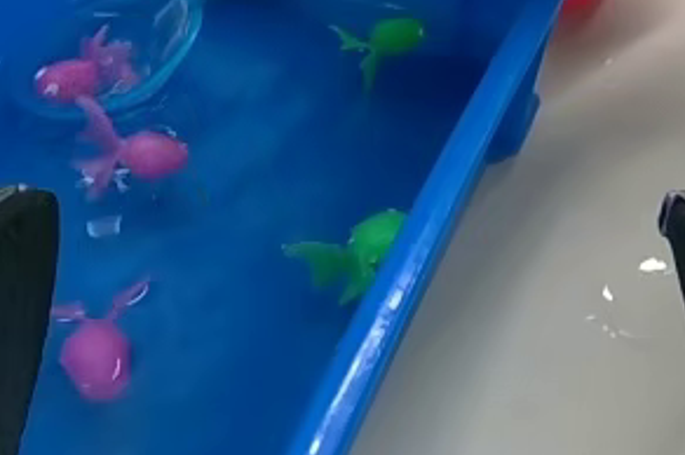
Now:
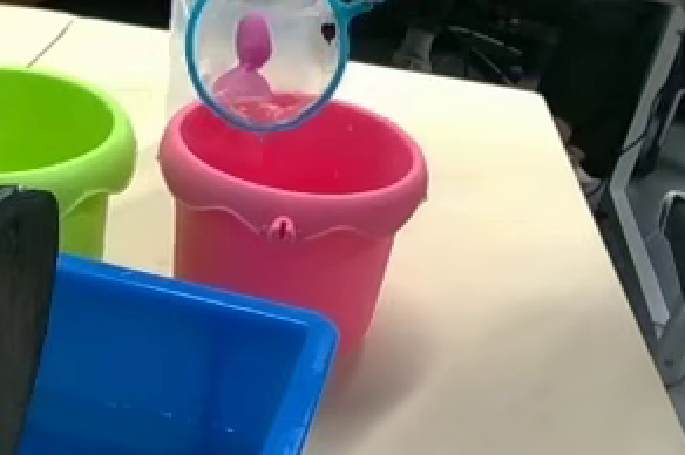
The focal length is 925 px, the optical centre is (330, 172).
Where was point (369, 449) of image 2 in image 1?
[607, 75]
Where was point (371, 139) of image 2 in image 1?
out of view
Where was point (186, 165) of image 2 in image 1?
out of view
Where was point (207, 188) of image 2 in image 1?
out of view
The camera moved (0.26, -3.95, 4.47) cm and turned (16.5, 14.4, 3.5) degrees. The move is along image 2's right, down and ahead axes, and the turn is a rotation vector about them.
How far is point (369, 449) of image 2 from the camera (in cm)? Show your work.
Match in image 1: (607, 75)
Lens distortion: small
Without the rotation = (607, 75) rotated by (-16.5, -14.4, -3.5) degrees = (369, 334)
Shift in y = 334 − 449 = -115 px
Pixels from centre = 334 − 172 = 162 px
Depth = (focal length × move down − pixels from centre × move ahead) ÷ shift = (925 × (-3.95) − 162 × 4.47) ÷ (-115) = (-3653.75 − 724.14) ÷ (-115) = -4377.89 ÷ (-115) = 38.1 cm
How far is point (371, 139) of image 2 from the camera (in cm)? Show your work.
Match in image 1: out of view, so can't triangulate
Estimated depth ≈ 41.1 cm
